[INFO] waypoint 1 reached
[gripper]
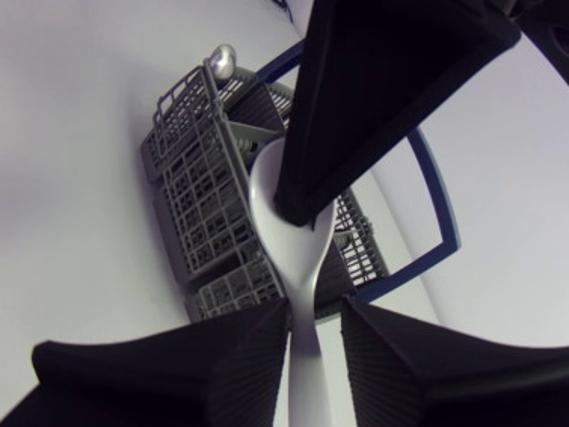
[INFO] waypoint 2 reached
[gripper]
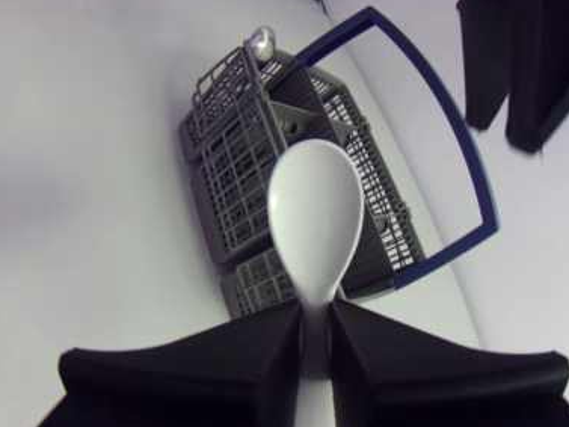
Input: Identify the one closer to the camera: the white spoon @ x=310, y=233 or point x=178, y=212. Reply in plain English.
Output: Between point x=178, y=212 and the white spoon @ x=310, y=233, the nearer to the camera turns out to be the white spoon @ x=310, y=233.
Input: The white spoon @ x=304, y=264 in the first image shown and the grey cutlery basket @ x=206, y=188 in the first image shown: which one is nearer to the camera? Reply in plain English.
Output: Of the white spoon @ x=304, y=264 in the first image shown and the grey cutlery basket @ x=206, y=188 in the first image shown, the shallower in depth is the white spoon.
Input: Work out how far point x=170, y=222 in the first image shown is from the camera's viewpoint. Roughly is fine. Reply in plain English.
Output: The estimated depth of point x=170, y=222 in the first image shown from the camera is 279 millimeters.
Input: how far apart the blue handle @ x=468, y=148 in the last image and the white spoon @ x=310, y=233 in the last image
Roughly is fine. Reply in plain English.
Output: The segment joining the blue handle @ x=468, y=148 in the last image and the white spoon @ x=310, y=233 in the last image has a length of 161 millimeters.
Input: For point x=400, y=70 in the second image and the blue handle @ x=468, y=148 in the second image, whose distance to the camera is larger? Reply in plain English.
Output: Between point x=400, y=70 in the second image and the blue handle @ x=468, y=148 in the second image, the greater distance from the camera belongs to point x=400, y=70 in the second image.
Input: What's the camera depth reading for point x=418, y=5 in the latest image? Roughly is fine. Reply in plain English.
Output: From the look of it, point x=418, y=5 in the latest image is 698 millimeters from the camera.
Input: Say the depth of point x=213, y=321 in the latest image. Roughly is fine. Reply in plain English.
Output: Point x=213, y=321 in the latest image is at a depth of 265 millimeters.
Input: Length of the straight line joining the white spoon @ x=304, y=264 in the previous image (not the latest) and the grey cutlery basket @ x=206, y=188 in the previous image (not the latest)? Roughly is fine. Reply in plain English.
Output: Measured in 3D, the distance from the white spoon @ x=304, y=264 in the previous image (not the latest) to the grey cutlery basket @ x=206, y=188 in the previous image (not the latest) is 154 millimeters.
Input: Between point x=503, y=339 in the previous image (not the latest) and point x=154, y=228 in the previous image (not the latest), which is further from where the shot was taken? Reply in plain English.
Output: Of point x=154, y=228 in the previous image (not the latest) and point x=503, y=339 in the previous image (not the latest), the more remote from the camera is point x=503, y=339 in the previous image (not the latest).
